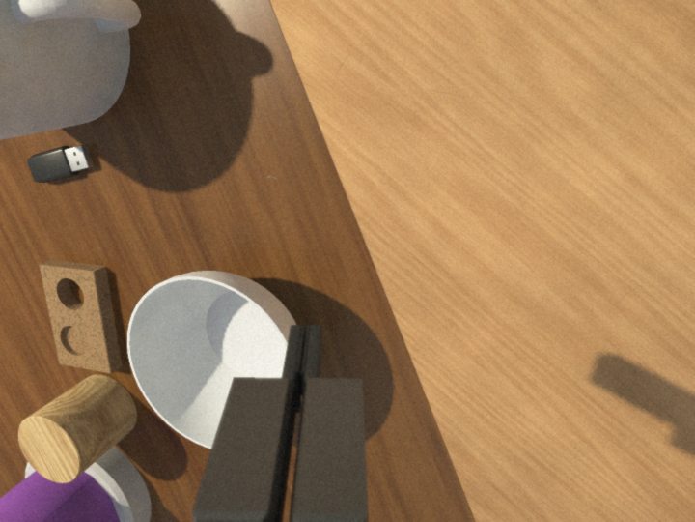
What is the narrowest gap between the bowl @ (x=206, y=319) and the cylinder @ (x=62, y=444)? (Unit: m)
0.057 m

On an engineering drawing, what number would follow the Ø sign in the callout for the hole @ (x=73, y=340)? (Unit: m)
0.020 m

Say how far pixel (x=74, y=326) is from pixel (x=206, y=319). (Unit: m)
0.088 m

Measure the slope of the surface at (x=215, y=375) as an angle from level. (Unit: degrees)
45°

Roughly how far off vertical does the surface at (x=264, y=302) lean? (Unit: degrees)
5°

